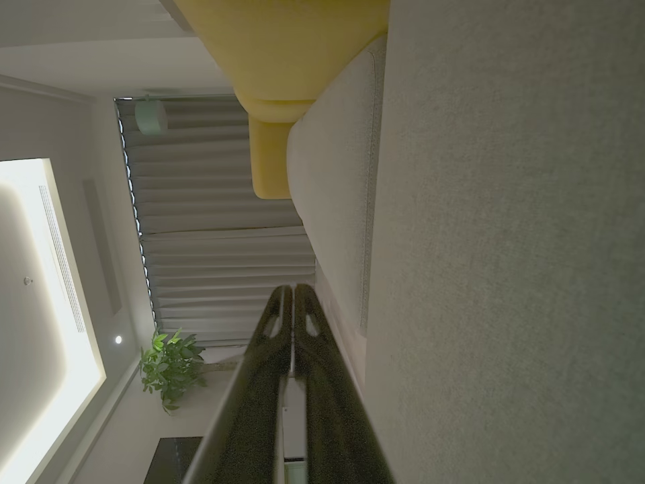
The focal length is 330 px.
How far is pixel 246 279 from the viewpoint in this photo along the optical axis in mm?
3933

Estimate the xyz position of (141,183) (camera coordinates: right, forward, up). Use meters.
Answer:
(-1.982, 3.509, 0.649)

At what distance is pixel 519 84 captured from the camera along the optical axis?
0.168 m

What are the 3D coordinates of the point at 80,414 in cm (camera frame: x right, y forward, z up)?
(-216.3, 263.0, -154.2)

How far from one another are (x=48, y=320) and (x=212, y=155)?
218.5 cm

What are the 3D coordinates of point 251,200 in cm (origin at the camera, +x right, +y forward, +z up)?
(-79.6, 370.0, 46.1)

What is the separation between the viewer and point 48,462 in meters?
2.201

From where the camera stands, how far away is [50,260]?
2555mm

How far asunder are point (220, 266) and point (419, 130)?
3820 mm

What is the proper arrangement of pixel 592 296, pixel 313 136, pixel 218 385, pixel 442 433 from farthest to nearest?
pixel 218 385, pixel 313 136, pixel 442 433, pixel 592 296

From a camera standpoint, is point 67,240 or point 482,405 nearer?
point 482,405

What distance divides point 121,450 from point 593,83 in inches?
144.83

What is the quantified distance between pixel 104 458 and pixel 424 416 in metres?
3.516

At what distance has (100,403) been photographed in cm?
304.1

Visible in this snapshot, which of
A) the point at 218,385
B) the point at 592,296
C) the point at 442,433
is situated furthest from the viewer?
the point at 218,385

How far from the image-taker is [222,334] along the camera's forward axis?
409.6cm

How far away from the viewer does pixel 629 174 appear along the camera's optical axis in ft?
0.394

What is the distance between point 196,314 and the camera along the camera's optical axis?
3.987 meters

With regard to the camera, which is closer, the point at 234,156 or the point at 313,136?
the point at 313,136

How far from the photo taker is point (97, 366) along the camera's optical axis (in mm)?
3002

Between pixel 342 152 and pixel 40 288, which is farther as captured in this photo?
pixel 40 288

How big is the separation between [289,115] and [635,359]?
190.9cm

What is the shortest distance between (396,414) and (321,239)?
0.622 meters
